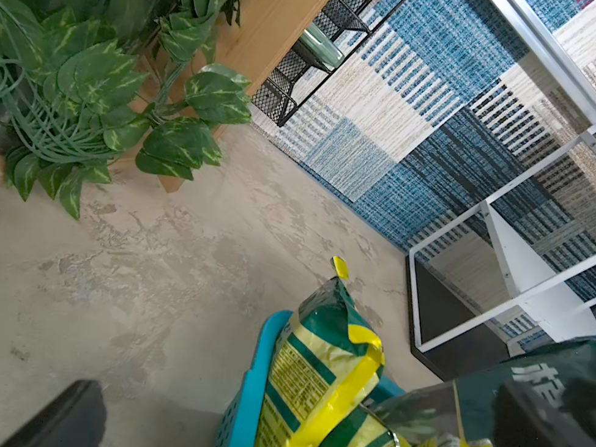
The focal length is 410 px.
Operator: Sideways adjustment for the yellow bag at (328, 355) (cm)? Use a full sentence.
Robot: The lateral move that lines the hand up with the yellow bag at (328, 355) is 1.6 cm to the right.
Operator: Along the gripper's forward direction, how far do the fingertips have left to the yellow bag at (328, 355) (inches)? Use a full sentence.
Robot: Measured along the approach axis, the fingertips are short of the yellow bag at (328, 355) by 4.8 in.
